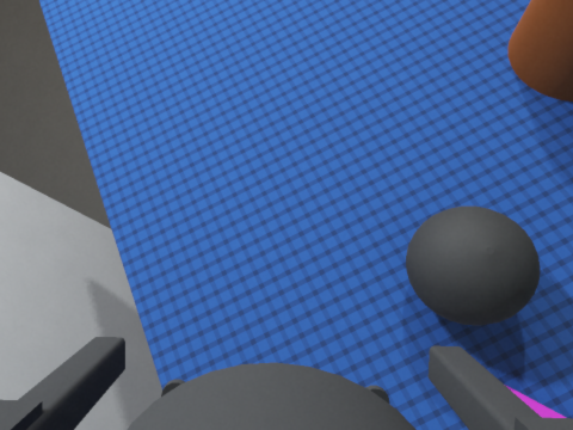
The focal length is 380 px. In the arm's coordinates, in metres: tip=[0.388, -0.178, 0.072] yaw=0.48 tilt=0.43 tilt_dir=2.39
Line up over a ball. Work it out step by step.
Ball: pixel (473, 265)
Spot straight below the gripper: (304, 352)
Offset right in the picture ≈ 0.088 m
Offset up in the picture ≈ 0.043 m
Picture right, in the arm's axes = (cos(yaw), sin(yaw)) = (cos(0.48), sin(0.48)) = (0.887, 0.462)
Picture up, in the arm's axes = (-sin(yaw), cos(yaw)) = (-0.462, 0.887)
Move = offset right * picture right + offset up * picture up = 0.088 * (0.887, 0.462) + 0.043 * (-0.462, 0.887) = (0.058, 0.079) m
New position = tip + move = (0.388, -0.178) + (0.058, 0.079) = (0.446, -0.099) m
Distance to move = sqrt(0.058^2 + 0.079^2) = 0.098 m
Lined up before the move (within 0.02 m)? 0.098 >= 0.02, so no
